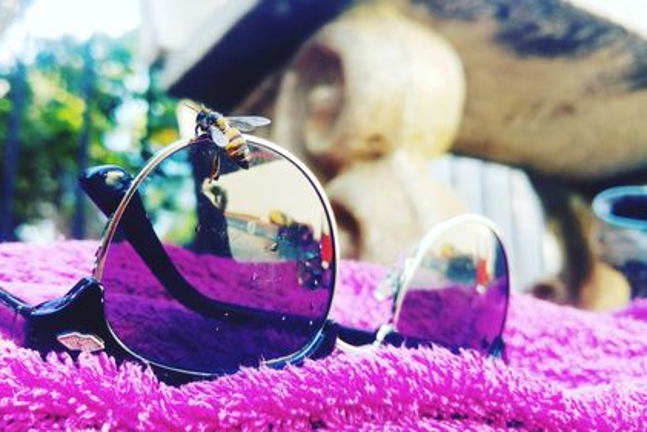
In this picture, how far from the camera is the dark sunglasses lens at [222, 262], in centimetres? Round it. 28
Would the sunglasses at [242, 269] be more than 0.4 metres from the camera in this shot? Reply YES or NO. NO
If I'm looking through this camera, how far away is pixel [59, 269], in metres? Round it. 0.32
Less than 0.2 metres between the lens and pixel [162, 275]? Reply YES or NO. NO
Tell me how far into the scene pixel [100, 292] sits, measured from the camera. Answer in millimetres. 241
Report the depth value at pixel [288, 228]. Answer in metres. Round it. 0.28
